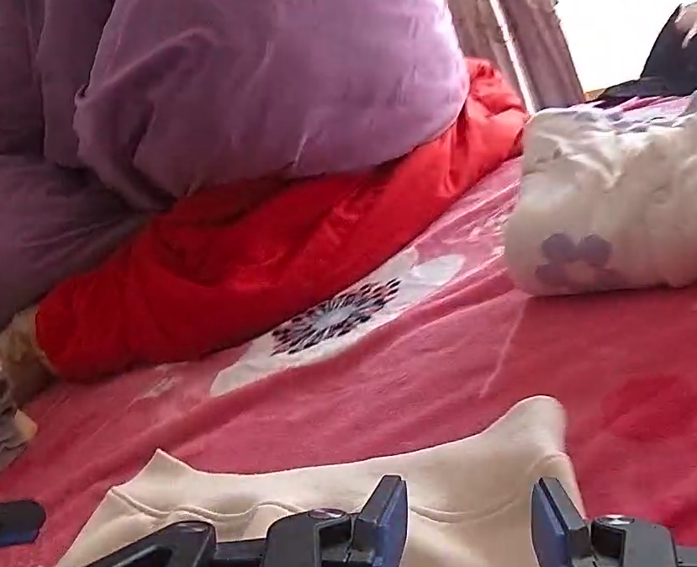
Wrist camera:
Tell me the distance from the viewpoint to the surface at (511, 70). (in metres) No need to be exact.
About 1.92 m.
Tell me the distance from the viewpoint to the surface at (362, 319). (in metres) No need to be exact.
About 0.54 m.
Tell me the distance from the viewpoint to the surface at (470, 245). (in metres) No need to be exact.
About 0.58 m.
